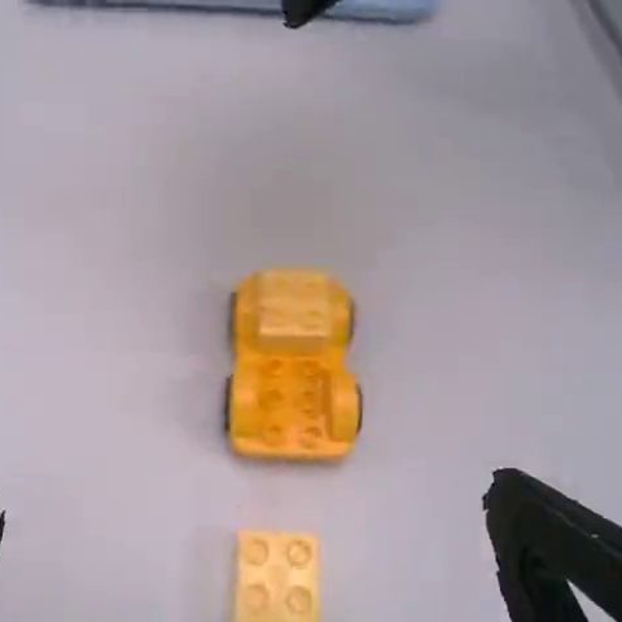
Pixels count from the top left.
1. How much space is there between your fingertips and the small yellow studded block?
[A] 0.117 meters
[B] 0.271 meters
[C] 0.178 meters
A
